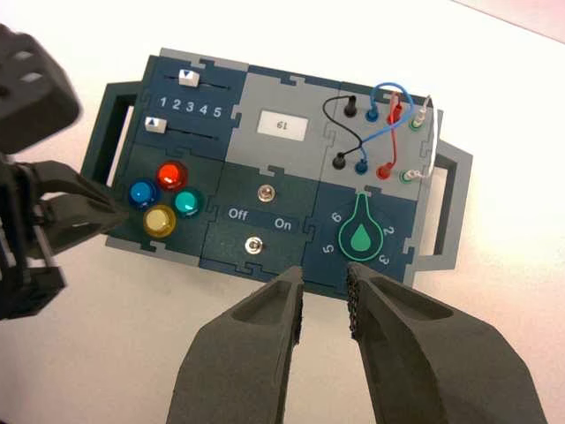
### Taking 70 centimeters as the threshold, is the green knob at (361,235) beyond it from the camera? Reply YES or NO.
NO

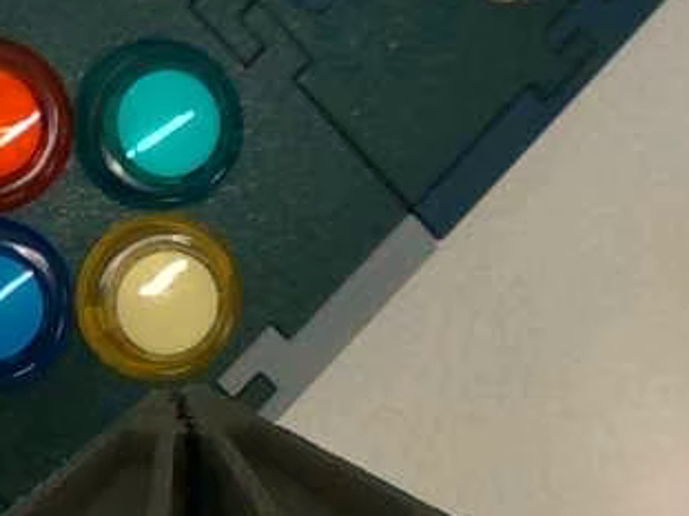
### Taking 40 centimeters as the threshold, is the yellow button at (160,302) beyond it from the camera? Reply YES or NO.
NO

